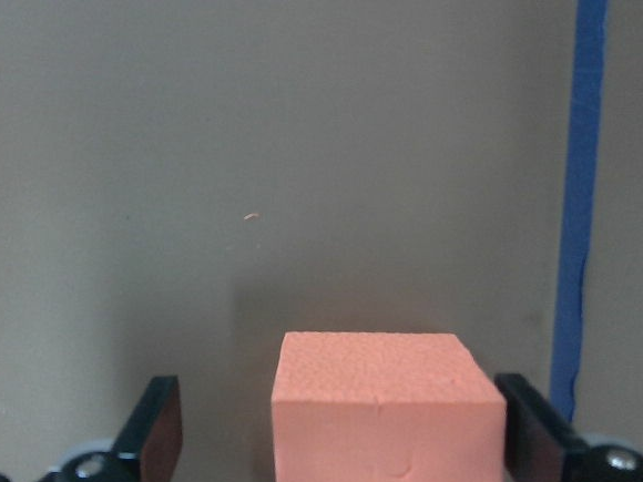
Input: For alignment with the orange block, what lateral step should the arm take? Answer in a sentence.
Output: The left/right gap between the gripper fingers and the orange block measures 12 millimetres to the right.
